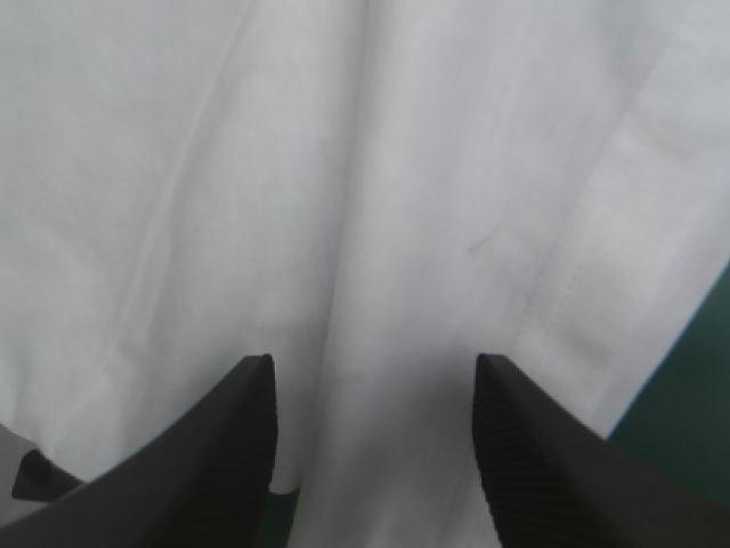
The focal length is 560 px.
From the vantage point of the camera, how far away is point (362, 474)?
13.6cm

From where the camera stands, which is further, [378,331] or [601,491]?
[378,331]

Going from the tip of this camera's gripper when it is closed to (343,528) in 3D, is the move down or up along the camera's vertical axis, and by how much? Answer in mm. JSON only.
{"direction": "down", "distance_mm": 37}

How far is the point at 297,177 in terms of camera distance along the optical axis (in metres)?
0.132

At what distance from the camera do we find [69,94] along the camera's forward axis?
14.4cm

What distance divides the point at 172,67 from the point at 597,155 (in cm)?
9.8

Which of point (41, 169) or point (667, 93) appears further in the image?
point (41, 169)

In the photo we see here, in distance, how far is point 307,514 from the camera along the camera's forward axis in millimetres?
142

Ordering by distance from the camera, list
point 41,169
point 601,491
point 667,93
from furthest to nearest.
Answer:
point 41,169 > point 667,93 > point 601,491

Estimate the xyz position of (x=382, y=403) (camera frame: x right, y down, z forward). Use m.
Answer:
(0.004, 0.036, 0.132)

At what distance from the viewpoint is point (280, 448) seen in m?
0.146

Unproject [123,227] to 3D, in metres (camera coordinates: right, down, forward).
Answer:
(-0.063, -0.005, 0.148)

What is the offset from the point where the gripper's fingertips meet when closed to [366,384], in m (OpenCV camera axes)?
(-0.001, 0.000, 0.010)

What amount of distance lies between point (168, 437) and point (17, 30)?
11.8 centimetres

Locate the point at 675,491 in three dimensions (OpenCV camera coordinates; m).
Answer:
(0.039, 0.030, 0.071)

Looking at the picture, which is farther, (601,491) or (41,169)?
(41,169)

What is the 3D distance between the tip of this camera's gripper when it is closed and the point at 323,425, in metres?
0.021

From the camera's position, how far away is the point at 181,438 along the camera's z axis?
85 mm

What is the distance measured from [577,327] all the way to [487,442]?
0.034 m

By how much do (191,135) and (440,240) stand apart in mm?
66

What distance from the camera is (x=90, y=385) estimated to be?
0.151 meters

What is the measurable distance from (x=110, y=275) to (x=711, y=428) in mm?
146

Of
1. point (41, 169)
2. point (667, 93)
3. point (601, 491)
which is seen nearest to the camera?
point (601, 491)

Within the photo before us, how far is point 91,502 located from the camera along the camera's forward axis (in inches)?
2.71

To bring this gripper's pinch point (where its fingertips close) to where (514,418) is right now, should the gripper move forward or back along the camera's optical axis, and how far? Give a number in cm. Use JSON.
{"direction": "back", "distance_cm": 2.9}

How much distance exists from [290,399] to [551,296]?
6.7 centimetres

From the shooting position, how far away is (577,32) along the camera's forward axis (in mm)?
116
